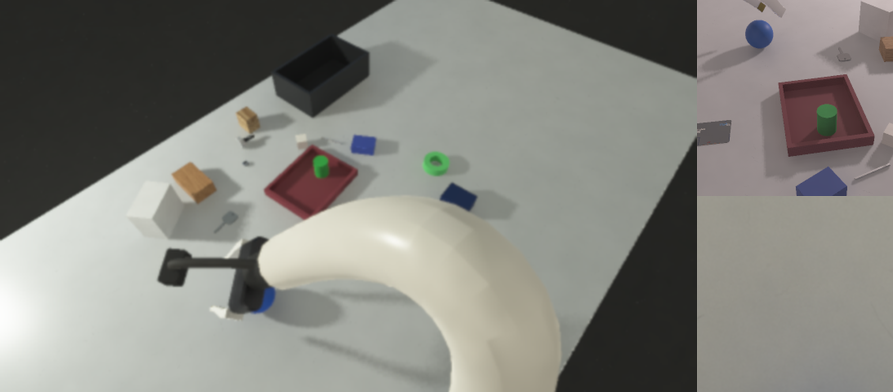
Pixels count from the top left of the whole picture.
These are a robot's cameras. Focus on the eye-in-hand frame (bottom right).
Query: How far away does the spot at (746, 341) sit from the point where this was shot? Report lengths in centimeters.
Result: 19.0 cm.
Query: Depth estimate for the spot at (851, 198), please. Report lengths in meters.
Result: 0.194 m.
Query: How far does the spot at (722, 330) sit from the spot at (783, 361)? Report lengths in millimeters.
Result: 25 mm.
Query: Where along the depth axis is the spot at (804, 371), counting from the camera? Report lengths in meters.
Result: 0.192 m.
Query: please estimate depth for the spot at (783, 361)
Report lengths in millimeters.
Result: 191 mm.
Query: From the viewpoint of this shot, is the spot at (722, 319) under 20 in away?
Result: Yep.
